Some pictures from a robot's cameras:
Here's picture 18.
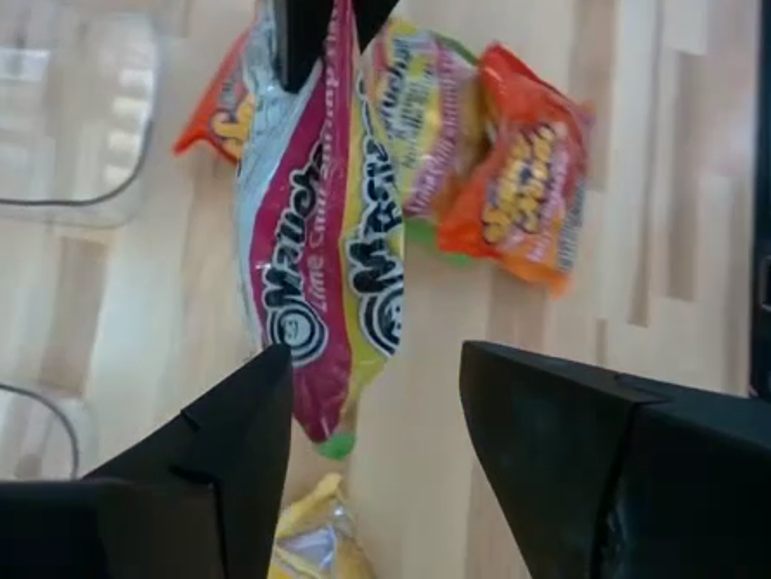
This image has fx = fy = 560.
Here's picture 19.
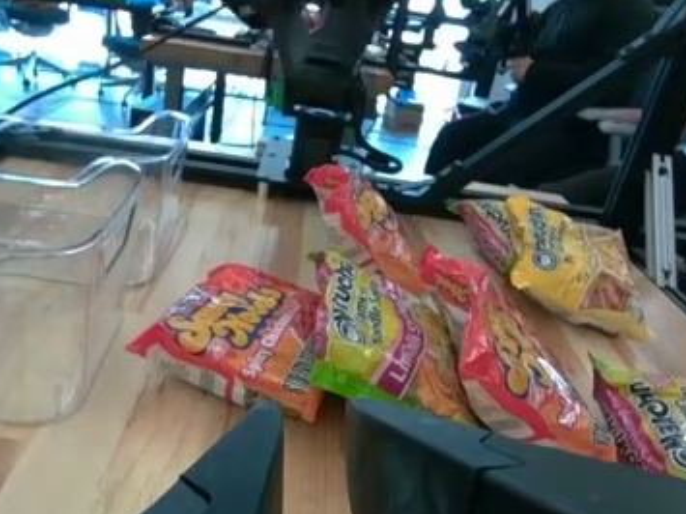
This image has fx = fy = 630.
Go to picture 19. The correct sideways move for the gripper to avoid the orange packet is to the right.
